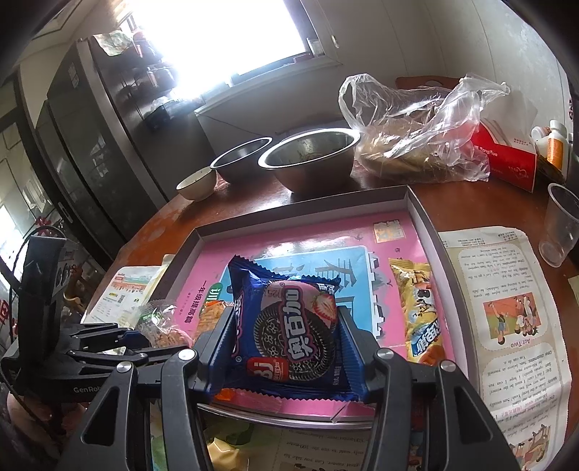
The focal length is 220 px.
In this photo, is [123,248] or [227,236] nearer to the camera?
[227,236]

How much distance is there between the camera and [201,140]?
1.171 m

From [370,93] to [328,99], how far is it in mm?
966

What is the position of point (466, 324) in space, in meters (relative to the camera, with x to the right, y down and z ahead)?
(0.115, 0.045, 0.102)

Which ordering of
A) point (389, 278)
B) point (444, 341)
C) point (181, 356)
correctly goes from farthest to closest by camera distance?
point (389, 278), point (444, 341), point (181, 356)

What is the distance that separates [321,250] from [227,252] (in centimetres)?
12.9

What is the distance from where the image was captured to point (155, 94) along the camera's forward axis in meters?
0.723

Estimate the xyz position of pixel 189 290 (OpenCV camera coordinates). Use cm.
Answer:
(-12.6, 4.7, 26.3)

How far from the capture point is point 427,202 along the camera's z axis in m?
0.248

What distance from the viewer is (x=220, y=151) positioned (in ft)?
4.241

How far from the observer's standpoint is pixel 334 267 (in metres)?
0.215

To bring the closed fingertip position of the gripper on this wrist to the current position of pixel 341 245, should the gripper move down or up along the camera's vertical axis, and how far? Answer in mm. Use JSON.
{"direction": "up", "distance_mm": 45}

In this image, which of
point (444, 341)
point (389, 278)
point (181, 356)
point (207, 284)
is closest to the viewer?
point (181, 356)

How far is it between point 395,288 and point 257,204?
0.292m

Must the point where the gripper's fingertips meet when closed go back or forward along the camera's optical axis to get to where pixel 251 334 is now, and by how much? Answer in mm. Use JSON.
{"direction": "back", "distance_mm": 33}

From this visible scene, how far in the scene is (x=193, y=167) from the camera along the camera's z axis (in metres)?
1.101

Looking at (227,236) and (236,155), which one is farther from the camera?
(236,155)

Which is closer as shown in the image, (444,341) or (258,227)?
(444,341)

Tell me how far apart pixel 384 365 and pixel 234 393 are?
13.0cm

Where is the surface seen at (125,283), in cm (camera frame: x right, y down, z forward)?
(-33.5, 6.3, 37.0)

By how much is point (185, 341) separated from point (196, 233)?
0.606 ft

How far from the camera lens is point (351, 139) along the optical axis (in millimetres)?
325

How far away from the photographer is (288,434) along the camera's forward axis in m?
0.123

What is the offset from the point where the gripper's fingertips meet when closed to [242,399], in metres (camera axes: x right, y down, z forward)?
(-0.036, 0.077, 0.014)

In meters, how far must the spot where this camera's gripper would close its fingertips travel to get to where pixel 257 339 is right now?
0.037

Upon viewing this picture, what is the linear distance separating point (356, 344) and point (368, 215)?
0.654ft

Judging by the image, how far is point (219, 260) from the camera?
0.286 meters
